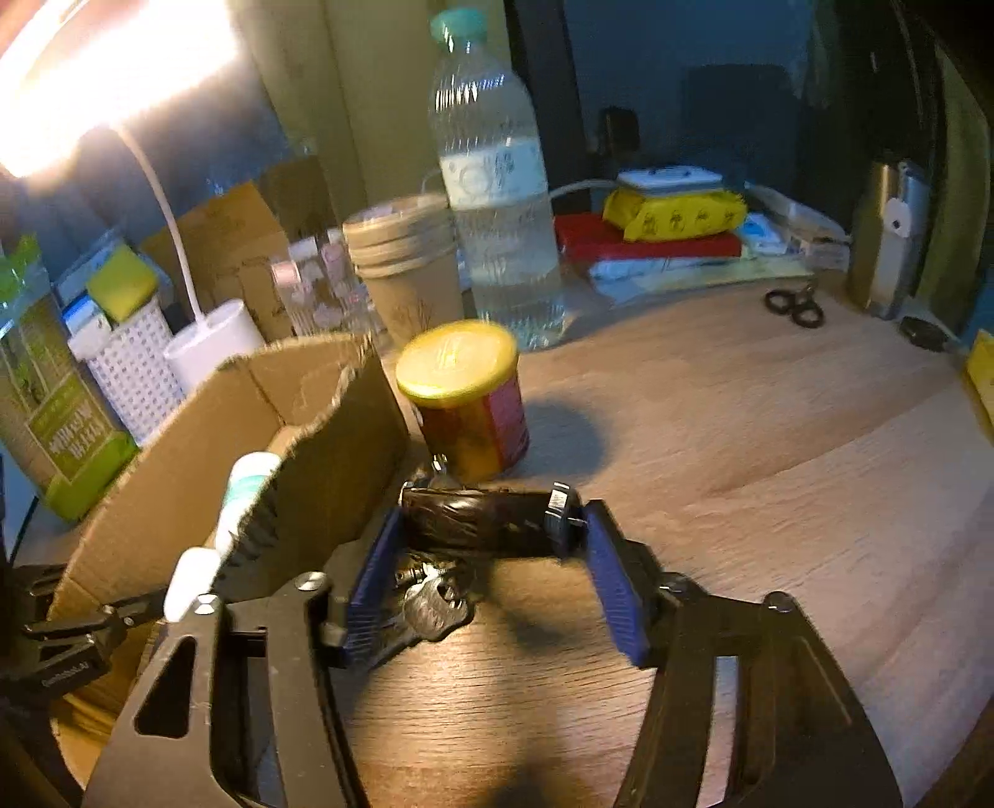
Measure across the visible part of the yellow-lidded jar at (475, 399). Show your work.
Real span ≈ 4.5 cm
Opposite edges: (418, 411), (520, 390)
Span in the image = √((520 - 418)² + (411 - 390)²) = 104 px
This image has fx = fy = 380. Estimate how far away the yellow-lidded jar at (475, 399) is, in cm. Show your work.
Depth = focal length × real span / span in the image = 380 × 4.5 / 104 = 16.4 cm
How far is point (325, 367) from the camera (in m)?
0.199
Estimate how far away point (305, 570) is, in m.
0.127
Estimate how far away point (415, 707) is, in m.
0.112
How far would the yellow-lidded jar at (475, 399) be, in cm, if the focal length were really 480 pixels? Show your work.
Depth = focal length × real span / span in the image = 480 × 4.5 / 104 = 20.8 cm
